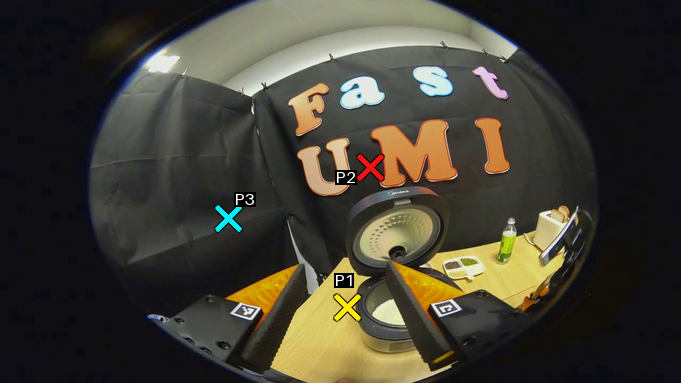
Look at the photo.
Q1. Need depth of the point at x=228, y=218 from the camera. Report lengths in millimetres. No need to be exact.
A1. 666 mm

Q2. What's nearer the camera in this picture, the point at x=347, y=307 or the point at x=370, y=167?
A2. the point at x=347, y=307

